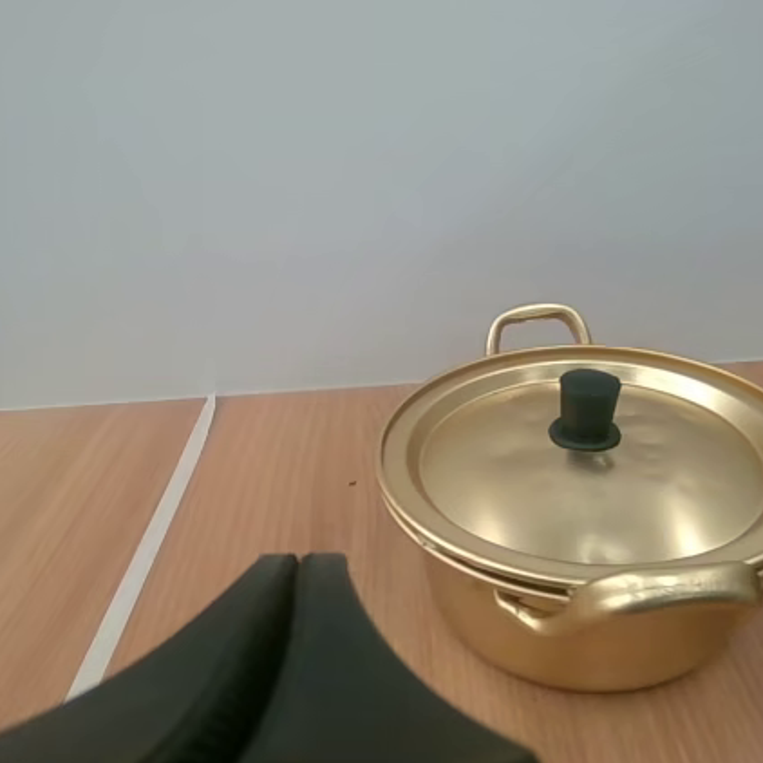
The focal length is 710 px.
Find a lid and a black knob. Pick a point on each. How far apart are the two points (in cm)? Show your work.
Lid: at (557, 465), depth ≈ 26.7 cm
Black knob: at (588, 393), depth ≈ 26.5 cm
Offset in the image plane ≈ 3.0 cm
Depth offset = 26.7 − 26.5 = 0.2 cm
Straight-line distance = √(offset in the image plane² + depth offset²) = √(3.0² + 0.2²) = 3.0 cm
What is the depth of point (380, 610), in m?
0.315
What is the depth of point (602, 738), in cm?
25.1
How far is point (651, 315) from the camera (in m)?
0.471
